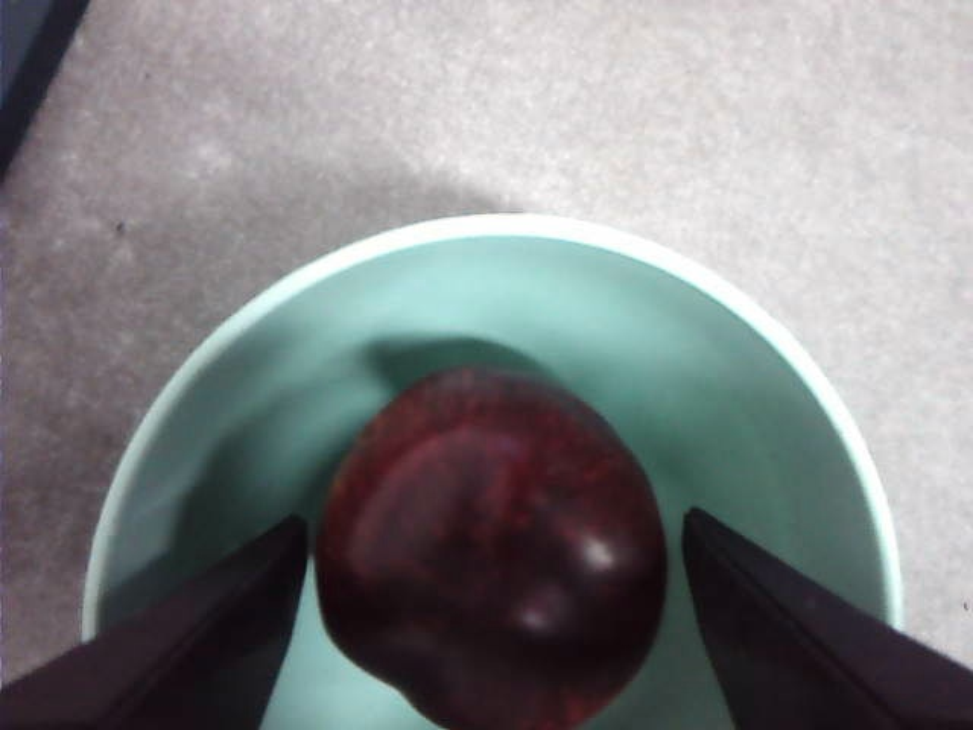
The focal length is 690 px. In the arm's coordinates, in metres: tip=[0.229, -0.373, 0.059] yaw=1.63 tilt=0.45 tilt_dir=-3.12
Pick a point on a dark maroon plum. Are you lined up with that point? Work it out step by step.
Dark maroon plum: pixel (487, 554)
Spot straight below the gripper: (503, 531)
Offset right in the picture: about -0.003 m
Offset up in the picture: about 0.001 m
Picture right, in the arm's axes = (cos(yaw), sin(yaw)) = (cos(1.63), sin(1.63)) = (-0.059, 0.998)
Picture up, in the arm's axes = (-sin(yaw), cos(yaw)) = (-0.998, -0.059)
Move = offset right * picture right + offset up * picture up = -0.003 * (-0.059, 0.998) + 0.001 * (-0.998, -0.059) = (-0.001, -0.003) m
New position = tip + move = (0.229, -0.373) + (-0.001, -0.003) = (0.228, -0.376) m
Distance to move = sqrt((-0.001)^2 + (-0.003)^2) = 0.003 m
Lined up (within 0.02 m)? 0.003 < 0.02, so yes
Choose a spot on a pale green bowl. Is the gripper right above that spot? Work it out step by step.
Pale green bowl: pixel (502, 230)
Spot straight below the gripper: (503, 531)
Offset right in the picture: about -0.001 m
Offset up in the picture: about 0.049 m
Picture right, in the arm's axes = (cos(yaw), sin(yaw)) = (cos(1.63), sin(1.63)) = (-0.059, 0.998)
Picture up, in the arm's axes = (-sin(yaw), cos(yaw)) = (-0.998, -0.059)
Move = offset right * picture right + offset up * picture up = -0.001 * (-0.059, 0.998) + 0.049 * (-0.998, -0.059) = (-0.049, -0.004) m
New position = tip + move = (0.229, -0.373) + (-0.049, -0.004) = (0.180, -0.377) m
Distance to move = sqrt((-0.049)^2 + (-0.004)^2) = 0.049 m
Lined up (within 0.02 m)? 0.049 >= 0.02, so no
